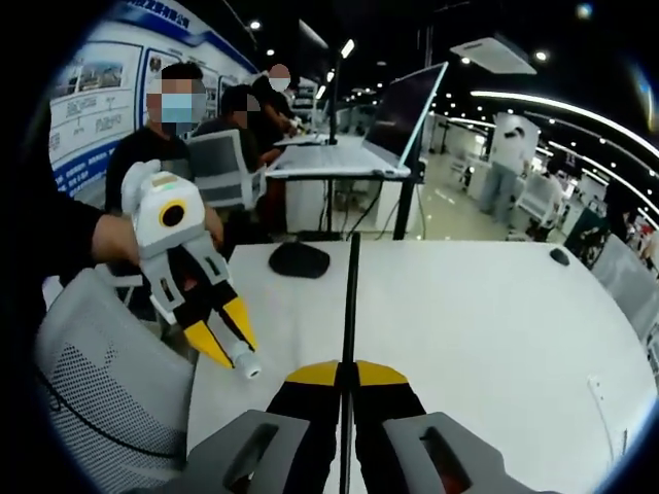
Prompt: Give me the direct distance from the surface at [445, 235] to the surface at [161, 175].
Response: 240.4 cm.

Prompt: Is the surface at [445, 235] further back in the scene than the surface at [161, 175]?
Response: Yep.

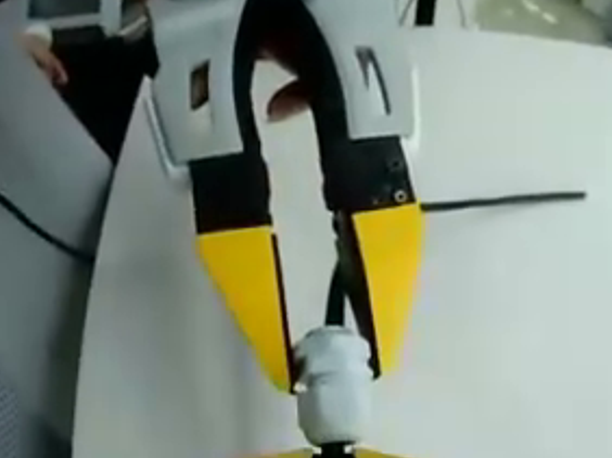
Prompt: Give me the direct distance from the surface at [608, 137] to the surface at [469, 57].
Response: 19.7 cm.

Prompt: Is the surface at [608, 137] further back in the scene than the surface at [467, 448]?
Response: Yep.

